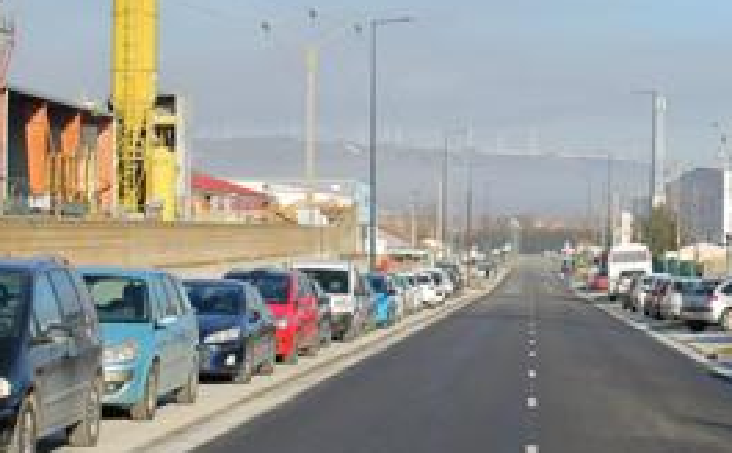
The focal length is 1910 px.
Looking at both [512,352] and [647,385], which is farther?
[512,352]

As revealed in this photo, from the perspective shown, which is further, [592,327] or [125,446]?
[592,327]

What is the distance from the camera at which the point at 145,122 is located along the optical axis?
6537cm

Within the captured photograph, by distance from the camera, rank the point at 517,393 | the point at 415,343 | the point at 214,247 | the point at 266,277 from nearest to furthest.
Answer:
the point at 517,393, the point at 266,277, the point at 415,343, the point at 214,247

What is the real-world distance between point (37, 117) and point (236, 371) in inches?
2026

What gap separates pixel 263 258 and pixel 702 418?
184 ft

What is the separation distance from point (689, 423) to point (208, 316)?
880 centimetres

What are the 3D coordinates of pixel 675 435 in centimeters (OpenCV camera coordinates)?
(349, 236, 2143)

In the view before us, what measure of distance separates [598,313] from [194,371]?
50717 mm

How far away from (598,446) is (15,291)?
20.9 ft

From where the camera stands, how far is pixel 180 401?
974 inches

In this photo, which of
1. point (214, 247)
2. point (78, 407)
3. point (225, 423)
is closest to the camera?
point (78, 407)

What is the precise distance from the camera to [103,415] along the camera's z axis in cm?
2306

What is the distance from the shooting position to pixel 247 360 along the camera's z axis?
28.9 metres

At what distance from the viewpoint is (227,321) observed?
28.8 m

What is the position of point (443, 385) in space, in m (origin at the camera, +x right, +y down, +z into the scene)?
(1.20, 2.47, 29.78)

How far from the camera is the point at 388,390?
2853cm

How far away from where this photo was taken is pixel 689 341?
49.7 m

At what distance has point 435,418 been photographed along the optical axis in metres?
23.3

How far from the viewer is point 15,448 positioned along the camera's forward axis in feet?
53.3

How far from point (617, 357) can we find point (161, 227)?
73.3 feet

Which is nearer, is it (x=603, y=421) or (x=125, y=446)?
(x=125, y=446)

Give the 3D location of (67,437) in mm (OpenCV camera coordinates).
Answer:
(-2943, 2097, 19294)
